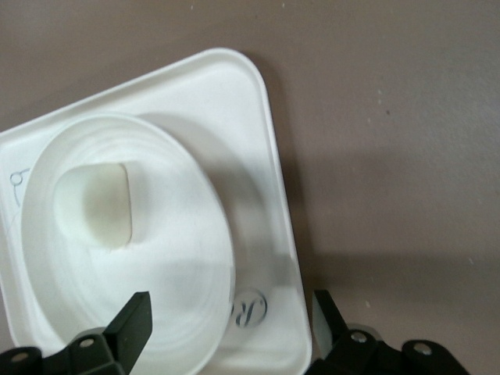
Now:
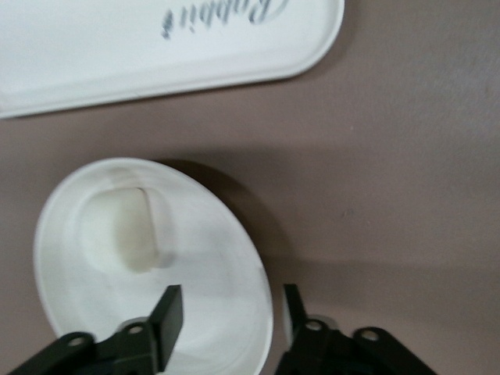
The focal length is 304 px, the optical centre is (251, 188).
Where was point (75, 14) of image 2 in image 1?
[102, 297]
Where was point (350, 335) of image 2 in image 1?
on the gripper
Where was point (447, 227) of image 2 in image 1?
out of view
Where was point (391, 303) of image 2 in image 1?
out of view
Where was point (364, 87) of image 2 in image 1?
out of view
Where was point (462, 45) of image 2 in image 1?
out of view
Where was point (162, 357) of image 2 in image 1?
on the gripper
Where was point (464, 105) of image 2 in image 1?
out of view
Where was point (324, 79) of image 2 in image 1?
out of view
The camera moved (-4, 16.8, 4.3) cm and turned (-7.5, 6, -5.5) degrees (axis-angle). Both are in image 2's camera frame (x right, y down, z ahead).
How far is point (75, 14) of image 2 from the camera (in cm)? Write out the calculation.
Same point in image 1: (102, 297)
Lens distortion: small
Without the rotation = (102, 297) rotated by (7.5, -6, 5.5) degrees = (58, 243)
Shift in y = 243 - 14 = 229 px
Pixels from centre = 243 - 188 = 55 px
Depth = (focal length * move down - pixels from centre * move ahead) / shift = (304 * 16.8 - 55 * 4.3) / 229 = (5107.2 - 236.5) / 229 = 4870.7 / 229 = 21.3 cm
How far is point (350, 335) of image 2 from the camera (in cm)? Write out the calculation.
Same point in image 1: it moves with the camera, so can't triangulate
Depth by eye: about 18.8 cm
